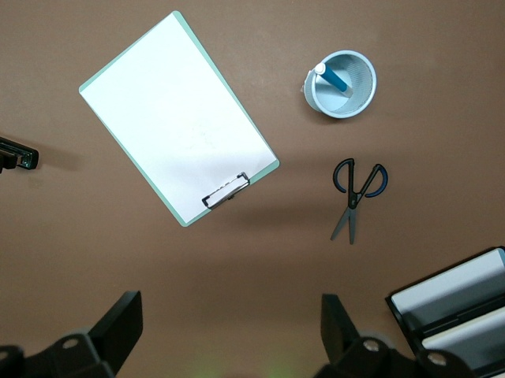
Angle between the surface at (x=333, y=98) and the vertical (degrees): 87 degrees
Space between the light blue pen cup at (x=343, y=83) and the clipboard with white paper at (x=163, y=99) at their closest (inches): 4 inches
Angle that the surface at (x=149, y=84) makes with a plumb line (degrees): 90 degrees
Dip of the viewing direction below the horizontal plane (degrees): 76 degrees
